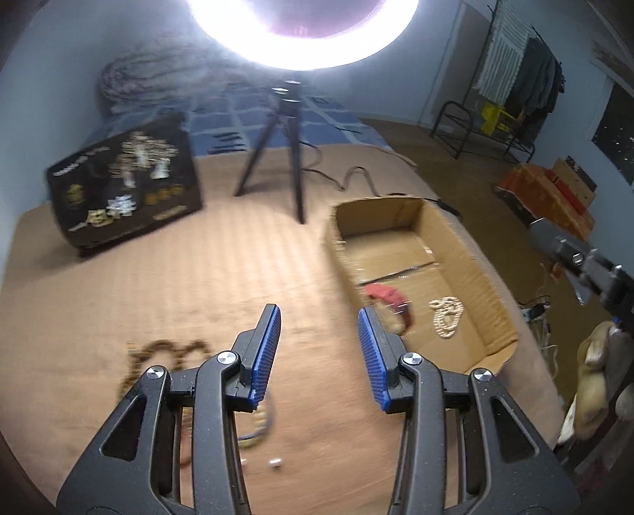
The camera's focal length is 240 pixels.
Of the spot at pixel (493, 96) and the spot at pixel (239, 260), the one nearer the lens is the spot at pixel (239, 260).
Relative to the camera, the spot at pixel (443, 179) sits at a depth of 1254 millimetres.
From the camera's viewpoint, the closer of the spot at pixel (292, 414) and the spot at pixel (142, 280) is the spot at pixel (292, 414).
